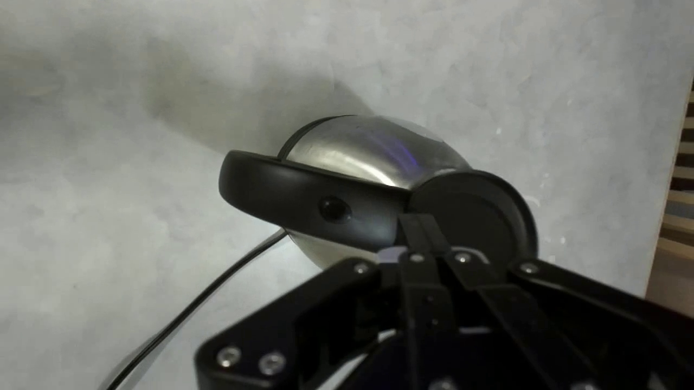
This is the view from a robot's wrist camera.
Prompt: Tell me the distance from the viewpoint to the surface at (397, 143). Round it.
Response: Depth: 29 cm.

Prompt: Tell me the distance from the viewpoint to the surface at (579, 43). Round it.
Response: About 54 cm.

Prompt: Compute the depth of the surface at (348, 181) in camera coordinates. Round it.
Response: Around 22 cm.

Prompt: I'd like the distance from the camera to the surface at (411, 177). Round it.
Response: Around 26 cm.

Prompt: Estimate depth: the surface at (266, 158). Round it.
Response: The surface at (266, 158) sits about 23 cm away.

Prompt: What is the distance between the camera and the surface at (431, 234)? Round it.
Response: Maybe 15 cm.

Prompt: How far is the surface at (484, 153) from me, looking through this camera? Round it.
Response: 52 cm.

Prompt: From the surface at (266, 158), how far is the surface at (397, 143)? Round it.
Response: About 10 cm, straight-line.

